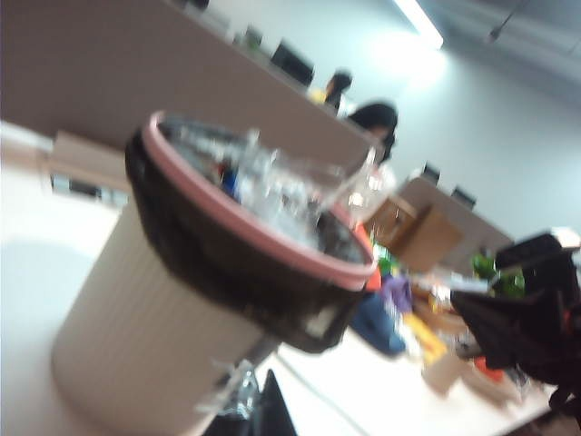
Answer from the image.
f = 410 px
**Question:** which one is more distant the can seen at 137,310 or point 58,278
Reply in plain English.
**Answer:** Point 58,278 is deeper.

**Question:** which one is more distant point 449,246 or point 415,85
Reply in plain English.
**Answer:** Point 415,85 is deeper.

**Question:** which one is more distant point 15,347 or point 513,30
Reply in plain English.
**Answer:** Point 513,30 is deeper.

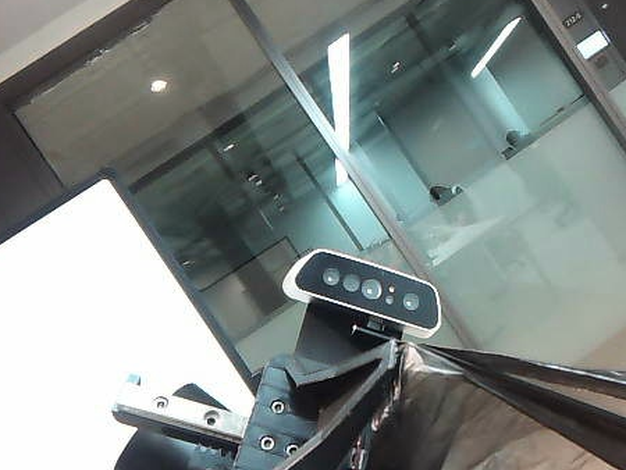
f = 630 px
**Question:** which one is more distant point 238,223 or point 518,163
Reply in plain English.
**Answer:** Point 238,223 is deeper.

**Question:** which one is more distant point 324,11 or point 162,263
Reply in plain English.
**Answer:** Point 324,11 is deeper.

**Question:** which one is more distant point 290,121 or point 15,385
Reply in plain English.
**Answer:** Point 290,121 is deeper.

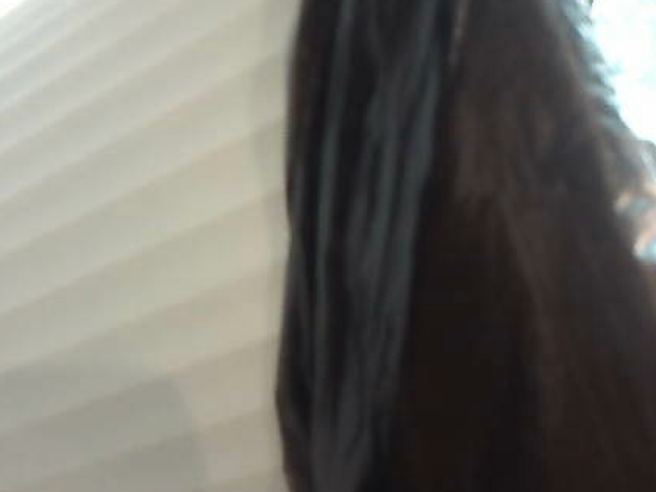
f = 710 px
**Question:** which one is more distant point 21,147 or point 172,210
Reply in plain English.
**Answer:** Point 21,147 is deeper.

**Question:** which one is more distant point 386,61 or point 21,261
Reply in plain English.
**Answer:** Point 21,261 is deeper.

